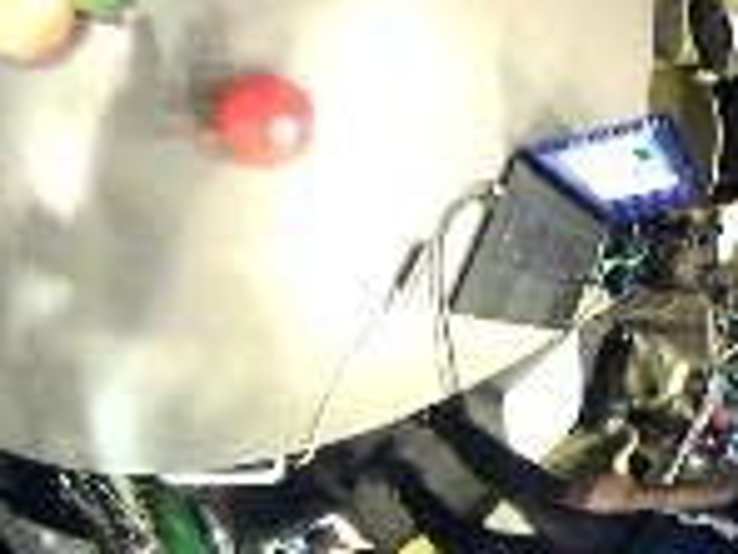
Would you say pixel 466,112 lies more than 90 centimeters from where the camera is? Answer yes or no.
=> no
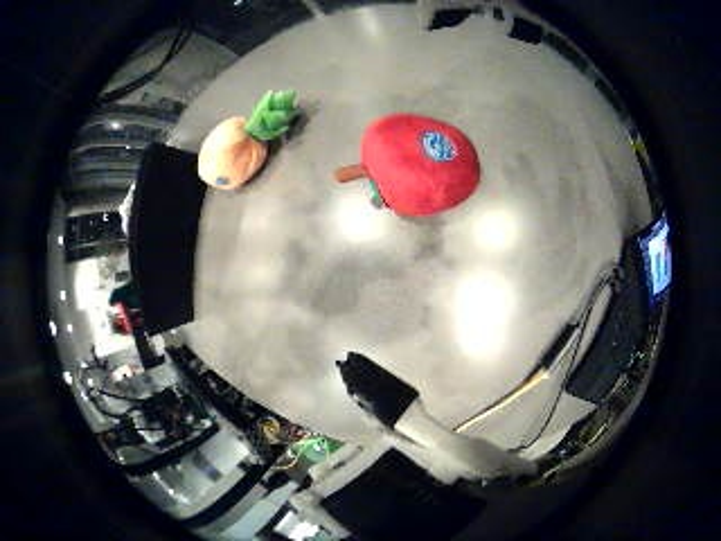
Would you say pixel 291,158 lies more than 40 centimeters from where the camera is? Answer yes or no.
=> no
